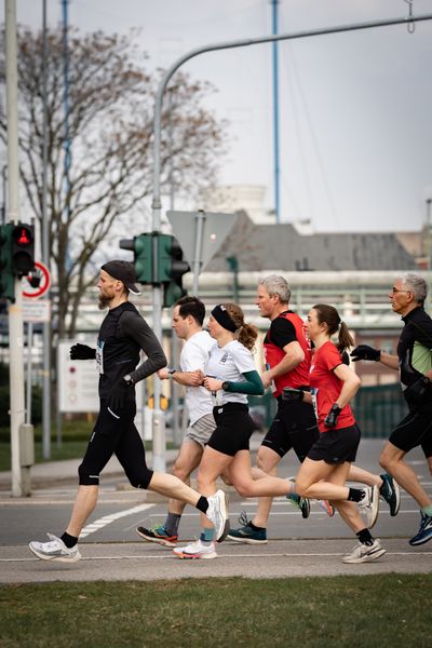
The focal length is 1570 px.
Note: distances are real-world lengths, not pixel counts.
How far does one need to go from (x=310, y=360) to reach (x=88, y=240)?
3433 centimetres

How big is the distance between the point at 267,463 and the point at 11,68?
7838 mm

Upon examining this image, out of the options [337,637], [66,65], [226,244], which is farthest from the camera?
[226,244]

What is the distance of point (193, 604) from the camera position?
25.8ft

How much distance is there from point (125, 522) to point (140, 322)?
15.3 feet

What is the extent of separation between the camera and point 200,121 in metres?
46.5

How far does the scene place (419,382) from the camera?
1066 centimetres

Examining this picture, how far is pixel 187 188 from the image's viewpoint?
4678cm

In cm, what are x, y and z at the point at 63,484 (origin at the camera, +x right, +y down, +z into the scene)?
(-226, 237, 2319)

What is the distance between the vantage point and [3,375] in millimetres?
46531

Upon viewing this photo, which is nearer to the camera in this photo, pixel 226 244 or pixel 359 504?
pixel 359 504

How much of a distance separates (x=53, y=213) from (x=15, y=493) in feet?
85.2

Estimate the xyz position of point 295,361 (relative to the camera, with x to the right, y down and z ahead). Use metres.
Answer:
(0.56, 0.26, 11.11)

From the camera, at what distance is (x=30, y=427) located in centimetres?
1803

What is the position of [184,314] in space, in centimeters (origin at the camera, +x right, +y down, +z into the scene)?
(-23, -7, 1141)

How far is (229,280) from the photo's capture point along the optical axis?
78625 mm

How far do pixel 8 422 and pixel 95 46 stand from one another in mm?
10989

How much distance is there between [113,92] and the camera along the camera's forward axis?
146 feet

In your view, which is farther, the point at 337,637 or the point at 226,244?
the point at 226,244

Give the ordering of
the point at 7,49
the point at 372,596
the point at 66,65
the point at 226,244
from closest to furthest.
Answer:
the point at 372,596 < the point at 7,49 < the point at 66,65 < the point at 226,244

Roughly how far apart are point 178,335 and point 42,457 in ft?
66.3

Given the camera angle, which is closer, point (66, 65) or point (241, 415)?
point (241, 415)

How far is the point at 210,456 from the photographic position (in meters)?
10.6
